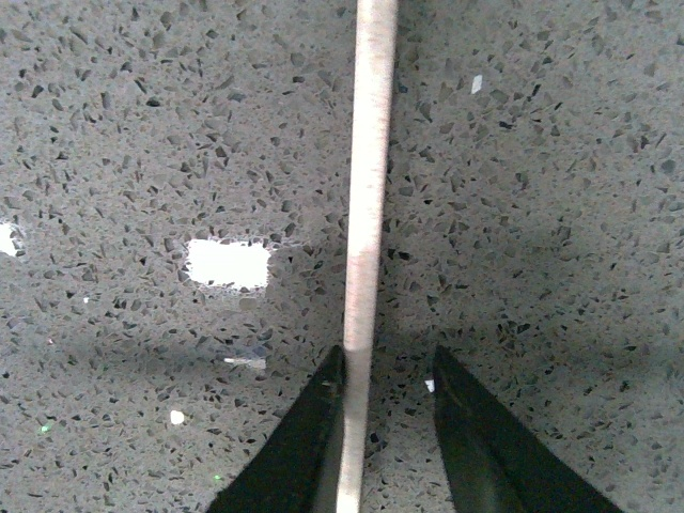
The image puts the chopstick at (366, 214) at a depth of 86 millimeters.
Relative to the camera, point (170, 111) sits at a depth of 92 millimeters.
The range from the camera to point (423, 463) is 110 millimeters.
